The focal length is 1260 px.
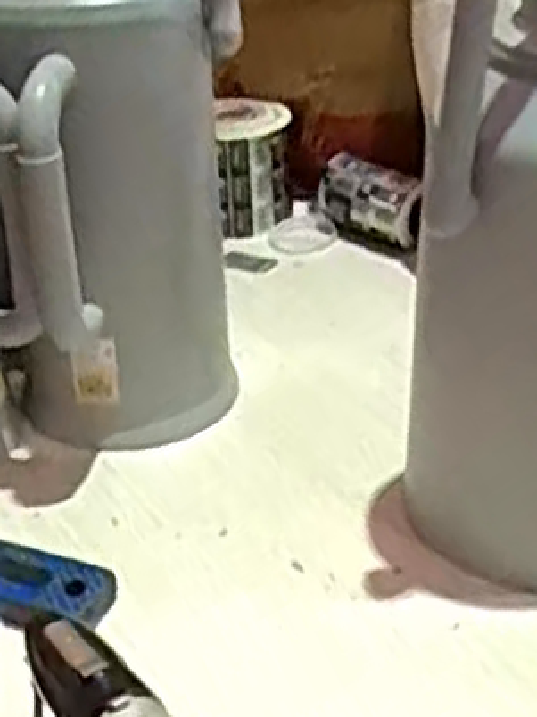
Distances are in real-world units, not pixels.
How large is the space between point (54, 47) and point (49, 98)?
0.137 feet

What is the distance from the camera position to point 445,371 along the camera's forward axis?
29.42 inches

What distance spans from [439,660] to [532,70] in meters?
0.333

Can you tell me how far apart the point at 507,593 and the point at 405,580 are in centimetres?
6.3

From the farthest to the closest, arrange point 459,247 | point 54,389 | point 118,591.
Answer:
point 54,389 → point 118,591 → point 459,247

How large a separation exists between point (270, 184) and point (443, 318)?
1.708ft

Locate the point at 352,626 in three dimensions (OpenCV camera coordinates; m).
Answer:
(0.052, 0.165, 0.767)

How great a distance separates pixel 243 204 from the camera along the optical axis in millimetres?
1193

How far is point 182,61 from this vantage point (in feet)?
2.709

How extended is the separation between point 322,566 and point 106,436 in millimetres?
209

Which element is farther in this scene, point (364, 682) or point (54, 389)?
point (54, 389)

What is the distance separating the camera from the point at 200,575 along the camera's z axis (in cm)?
80.8

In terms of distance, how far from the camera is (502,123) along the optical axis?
0.656 metres

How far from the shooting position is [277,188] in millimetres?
1227

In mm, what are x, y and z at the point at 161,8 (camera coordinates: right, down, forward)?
(-66, -213, 795)

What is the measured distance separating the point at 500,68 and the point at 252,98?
0.589 meters

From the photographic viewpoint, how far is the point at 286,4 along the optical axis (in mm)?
1150

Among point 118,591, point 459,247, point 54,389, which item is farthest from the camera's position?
point 54,389

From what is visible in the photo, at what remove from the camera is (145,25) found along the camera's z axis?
797mm

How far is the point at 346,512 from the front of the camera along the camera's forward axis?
851 millimetres

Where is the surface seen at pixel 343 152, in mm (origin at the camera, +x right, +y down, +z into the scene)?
(69, -191, 1217)

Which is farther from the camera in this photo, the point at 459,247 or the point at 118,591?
the point at 118,591
